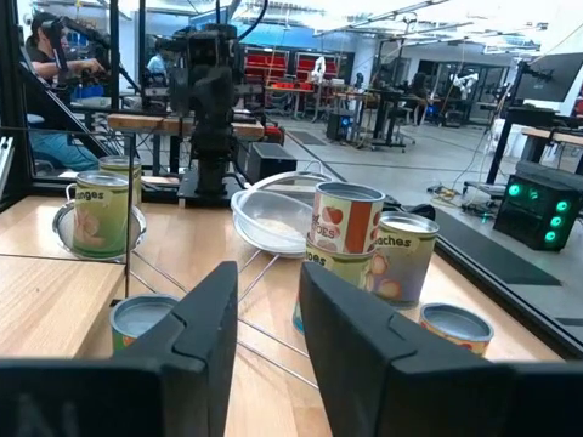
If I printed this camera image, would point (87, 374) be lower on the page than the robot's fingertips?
Yes.
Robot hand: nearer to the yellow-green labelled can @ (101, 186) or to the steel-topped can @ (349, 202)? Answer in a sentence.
The steel-topped can — that one's closer.
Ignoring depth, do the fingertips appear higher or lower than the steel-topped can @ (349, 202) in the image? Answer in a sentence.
The fingertips are lower in the image.
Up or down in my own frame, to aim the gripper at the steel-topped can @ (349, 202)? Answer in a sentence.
Go down.
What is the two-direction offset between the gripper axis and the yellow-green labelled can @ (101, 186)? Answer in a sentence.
Move 6.5 inches left and 2.7 inches down.
